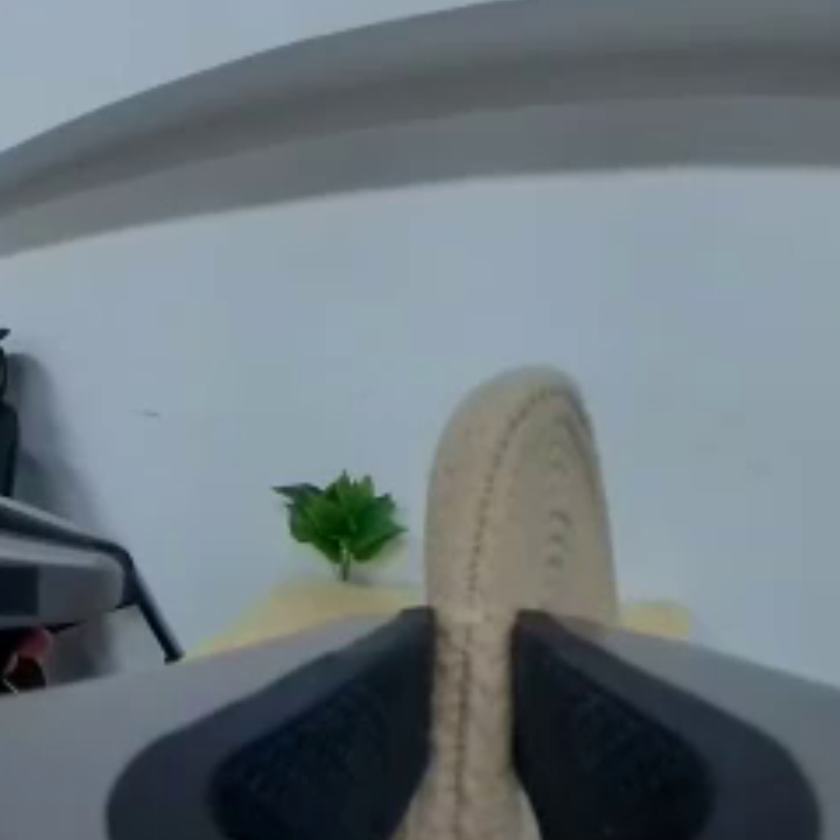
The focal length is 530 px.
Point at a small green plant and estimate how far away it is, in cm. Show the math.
Location: (344, 516)
Edge pixels: (306, 547), (373, 480)
Span in pixels = √((373 - 306)² + (547 - 480)²) = 95 px
Actual span ≈ 14.2 cm
Depth = focal length × actual span / span in pixels = 530 × 14.2 / 95 = 79.2 cm
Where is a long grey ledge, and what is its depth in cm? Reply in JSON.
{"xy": [677, 61], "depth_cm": 63.0}
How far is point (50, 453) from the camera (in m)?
0.991
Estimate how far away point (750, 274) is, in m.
0.628
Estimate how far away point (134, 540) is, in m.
0.932
